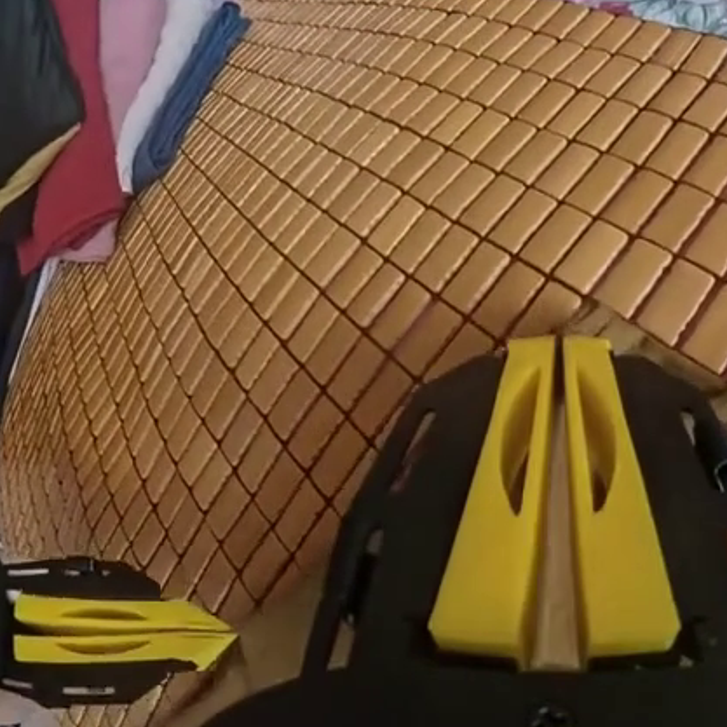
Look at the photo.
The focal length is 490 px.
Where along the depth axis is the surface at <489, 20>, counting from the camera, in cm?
Approx. 31.6 cm
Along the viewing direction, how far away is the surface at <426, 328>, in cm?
Approx. 24.8 cm
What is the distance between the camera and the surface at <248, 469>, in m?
Approx. 0.292 m
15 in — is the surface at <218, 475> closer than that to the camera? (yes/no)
Yes
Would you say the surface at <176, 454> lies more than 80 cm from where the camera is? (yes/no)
No
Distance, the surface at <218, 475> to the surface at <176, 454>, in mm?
Approx. 50 mm
